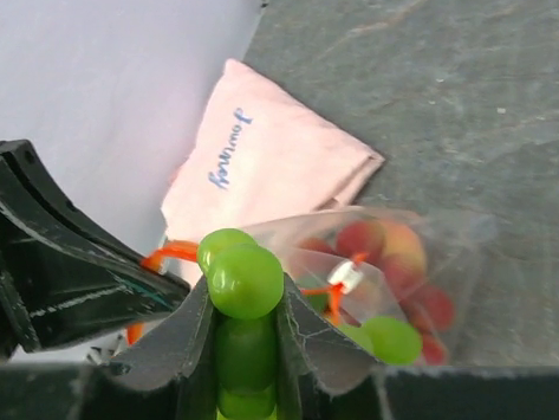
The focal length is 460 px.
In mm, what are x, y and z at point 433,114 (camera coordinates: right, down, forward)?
(150, -94, 465)

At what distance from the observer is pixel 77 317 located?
22.7 centimetres

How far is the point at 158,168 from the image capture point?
2.632 feet

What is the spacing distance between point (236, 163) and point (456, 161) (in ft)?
0.94

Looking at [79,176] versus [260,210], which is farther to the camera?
[79,176]

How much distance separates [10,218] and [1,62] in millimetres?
552

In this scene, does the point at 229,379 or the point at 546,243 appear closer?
the point at 229,379

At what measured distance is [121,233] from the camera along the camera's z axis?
2.567ft

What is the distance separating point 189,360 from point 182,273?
0.59 m

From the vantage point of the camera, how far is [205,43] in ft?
2.66

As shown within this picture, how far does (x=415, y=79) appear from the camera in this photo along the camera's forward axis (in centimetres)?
49.7

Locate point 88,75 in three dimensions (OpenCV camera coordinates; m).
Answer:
(-0.295, -0.208, 0.698)

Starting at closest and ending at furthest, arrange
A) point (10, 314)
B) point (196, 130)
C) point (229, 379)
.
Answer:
point (229, 379) < point (10, 314) < point (196, 130)

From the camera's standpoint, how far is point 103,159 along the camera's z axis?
2.422ft

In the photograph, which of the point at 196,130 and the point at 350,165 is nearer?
the point at 350,165

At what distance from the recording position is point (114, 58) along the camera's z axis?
71.8cm

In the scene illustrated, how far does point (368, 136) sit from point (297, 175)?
3.47 inches

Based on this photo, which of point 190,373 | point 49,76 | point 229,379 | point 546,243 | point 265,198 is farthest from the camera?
point 49,76

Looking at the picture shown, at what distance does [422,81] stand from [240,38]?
463mm

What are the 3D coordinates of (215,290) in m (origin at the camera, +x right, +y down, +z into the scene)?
(-0.015, 0.019, 0.110)

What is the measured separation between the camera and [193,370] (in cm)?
7.3

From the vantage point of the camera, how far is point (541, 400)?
0.03 metres

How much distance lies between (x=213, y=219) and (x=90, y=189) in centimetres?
24.4
